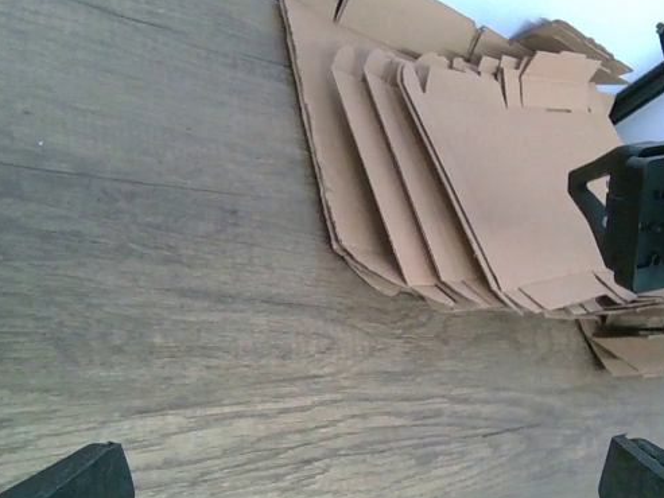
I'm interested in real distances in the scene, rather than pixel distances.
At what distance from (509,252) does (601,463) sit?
0.702 feet

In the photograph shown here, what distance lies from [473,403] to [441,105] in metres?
0.263

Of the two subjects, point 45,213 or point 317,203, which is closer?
point 45,213

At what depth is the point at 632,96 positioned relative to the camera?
777 mm

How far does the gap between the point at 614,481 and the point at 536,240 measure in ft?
1.297

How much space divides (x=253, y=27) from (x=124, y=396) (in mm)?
325

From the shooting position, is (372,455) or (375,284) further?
(375,284)

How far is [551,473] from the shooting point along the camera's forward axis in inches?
15.93

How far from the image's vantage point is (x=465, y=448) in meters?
0.366

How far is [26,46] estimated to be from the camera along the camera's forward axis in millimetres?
325

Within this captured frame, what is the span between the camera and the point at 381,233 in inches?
15.74

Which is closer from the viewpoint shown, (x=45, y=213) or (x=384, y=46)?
(x=45, y=213)

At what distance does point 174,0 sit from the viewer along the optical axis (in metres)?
0.416

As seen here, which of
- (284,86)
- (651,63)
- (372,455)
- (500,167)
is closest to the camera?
(372,455)

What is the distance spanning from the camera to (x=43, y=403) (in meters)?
0.240

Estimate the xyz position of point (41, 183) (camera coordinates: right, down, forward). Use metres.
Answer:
(-0.154, -0.034, 0.290)

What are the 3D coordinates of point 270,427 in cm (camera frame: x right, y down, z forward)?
(-3.5, 10.0, 29.4)

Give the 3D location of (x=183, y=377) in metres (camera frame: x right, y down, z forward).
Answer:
(-0.078, 0.068, 0.281)

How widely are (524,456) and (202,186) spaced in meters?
0.314

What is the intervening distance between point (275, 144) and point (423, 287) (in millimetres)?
154

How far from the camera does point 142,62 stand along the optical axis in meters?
0.369

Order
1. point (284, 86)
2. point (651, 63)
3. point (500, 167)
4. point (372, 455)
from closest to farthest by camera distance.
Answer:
point (372, 455) → point (284, 86) → point (500, 167) → point (651, 63)

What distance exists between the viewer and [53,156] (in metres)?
0.301
